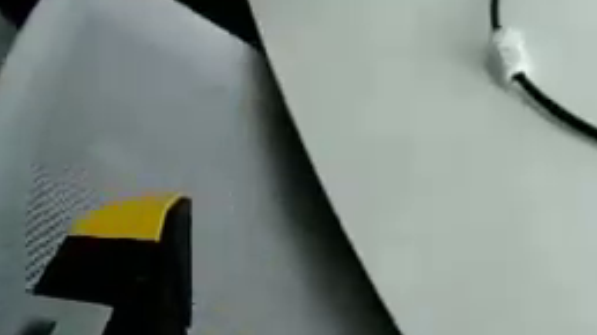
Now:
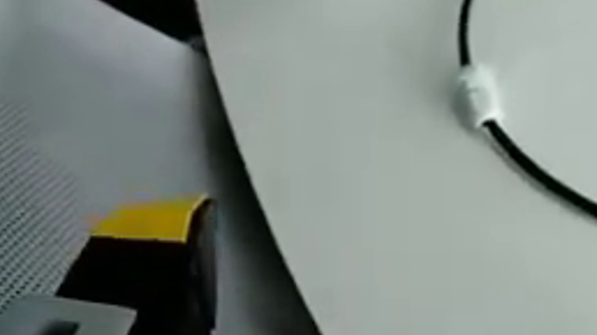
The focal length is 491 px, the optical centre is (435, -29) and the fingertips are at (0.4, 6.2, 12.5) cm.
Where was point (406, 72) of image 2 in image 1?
[442, 42]
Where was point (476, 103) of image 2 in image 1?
[507, 60]
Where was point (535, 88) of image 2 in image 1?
[562, 49]
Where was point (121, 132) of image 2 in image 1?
[182, 120]
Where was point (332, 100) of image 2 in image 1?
[381, 80]
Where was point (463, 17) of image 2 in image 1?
out of view
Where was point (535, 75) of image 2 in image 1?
[562, 44]
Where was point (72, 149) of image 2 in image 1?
[129, 133]
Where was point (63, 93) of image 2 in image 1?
[121, 80]
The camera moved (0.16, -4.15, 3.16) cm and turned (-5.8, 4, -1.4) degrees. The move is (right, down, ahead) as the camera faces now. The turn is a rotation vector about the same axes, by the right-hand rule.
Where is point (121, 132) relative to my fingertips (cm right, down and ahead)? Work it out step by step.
Same point in image 1: (182, 120)
Lens distortion: too large to triangulate
Estimated depth ≈ 24.9 cm
Right of the camera ≈ -19.7 cm
Down from the camera ≈ 10.1 cm
Offset = (right, down, depth) − fingertips = (-19.7, 10.1, 24.9) − (0.4, 6.2, 12.5) = (-20.1, 3.9, 12.4) cm
Between the fingers? no
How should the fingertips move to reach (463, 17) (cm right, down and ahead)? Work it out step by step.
Same point in image 1: out of view, so can't triangulate
Estimated depth ≈ 29.6 cm
Right of the camera = (x − centre x) × depth / focal length = (463 − 435) × 29.6 / 491 = 1.7 cm
Down from the camera = (y − centre y) × depth / focal length = (17 − (-29)) × 29.6 / 491 = 2.8 cm
Offset = (right, down, depth) − fingertips = (1.7, 2.8, 29.6) − (0.4, 6.2, 12.5) = (1.3, -3.4, 17.1) cm
Between the fingers? no
